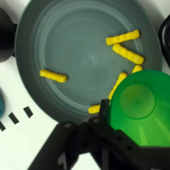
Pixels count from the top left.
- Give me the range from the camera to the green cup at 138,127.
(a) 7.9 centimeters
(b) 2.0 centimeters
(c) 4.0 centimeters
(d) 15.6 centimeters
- d
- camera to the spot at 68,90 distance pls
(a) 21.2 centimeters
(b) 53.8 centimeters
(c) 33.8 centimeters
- c
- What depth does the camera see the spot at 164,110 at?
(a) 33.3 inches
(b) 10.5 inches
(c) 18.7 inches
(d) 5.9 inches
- d
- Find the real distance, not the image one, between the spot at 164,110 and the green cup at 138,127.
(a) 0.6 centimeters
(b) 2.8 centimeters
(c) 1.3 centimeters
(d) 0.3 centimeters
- b
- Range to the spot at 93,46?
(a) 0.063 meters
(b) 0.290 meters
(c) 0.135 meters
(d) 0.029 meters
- b
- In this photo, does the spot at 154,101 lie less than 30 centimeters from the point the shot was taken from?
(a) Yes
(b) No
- a
